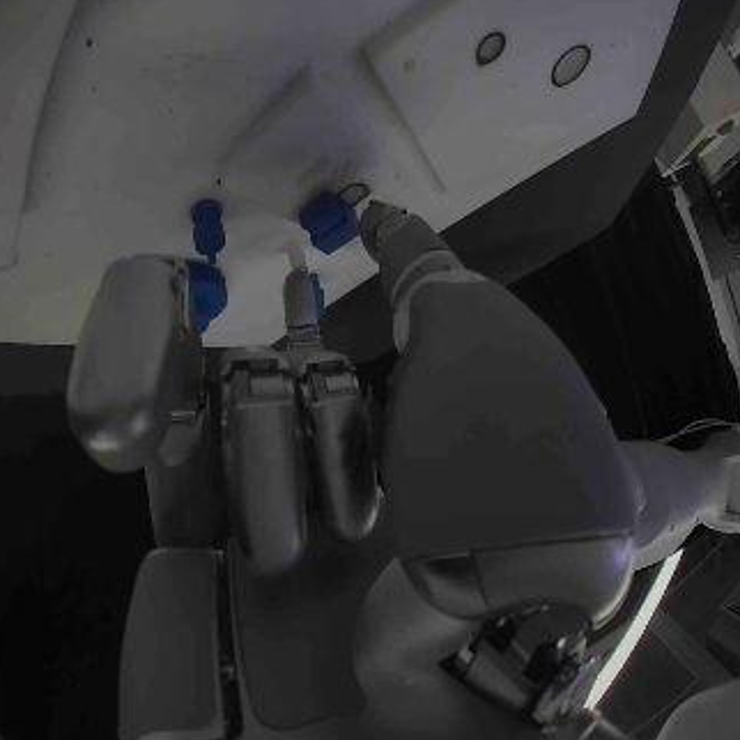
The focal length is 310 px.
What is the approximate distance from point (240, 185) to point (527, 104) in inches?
5.33

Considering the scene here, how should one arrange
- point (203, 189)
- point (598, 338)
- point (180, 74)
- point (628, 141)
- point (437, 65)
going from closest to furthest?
point (180, 74), point (437, 65), point (203, 189), point (628, 141), point (598, 338)

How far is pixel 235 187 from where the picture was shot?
0.346 feet

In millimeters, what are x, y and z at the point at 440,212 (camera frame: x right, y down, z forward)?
(49, -88, 200)

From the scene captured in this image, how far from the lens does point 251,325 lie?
26.0 cm

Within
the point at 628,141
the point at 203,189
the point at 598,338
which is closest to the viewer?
the point at 203,189

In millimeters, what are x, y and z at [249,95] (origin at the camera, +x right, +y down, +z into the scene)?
(-41, -71, 80)

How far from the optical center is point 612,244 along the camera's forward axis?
1.028 meters

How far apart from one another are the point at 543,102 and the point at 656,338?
135.1 centimetres

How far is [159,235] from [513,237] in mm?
338

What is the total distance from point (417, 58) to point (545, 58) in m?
0.061

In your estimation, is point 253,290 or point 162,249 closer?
point 162,249

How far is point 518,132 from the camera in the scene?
13.3 cm

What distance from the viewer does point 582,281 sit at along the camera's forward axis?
1.095 m

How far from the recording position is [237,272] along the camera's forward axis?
176 mm

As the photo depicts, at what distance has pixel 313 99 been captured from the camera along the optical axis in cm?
8.4

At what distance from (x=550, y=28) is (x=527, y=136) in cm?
7.0

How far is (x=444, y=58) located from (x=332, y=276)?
0.166m

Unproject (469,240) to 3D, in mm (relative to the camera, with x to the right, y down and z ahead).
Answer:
(97, -99, 276)

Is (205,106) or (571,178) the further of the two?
(571,178)

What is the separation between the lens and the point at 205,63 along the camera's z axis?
0.064 meters

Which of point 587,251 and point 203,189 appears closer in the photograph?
point 203,189

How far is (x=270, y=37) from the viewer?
66 millimetres
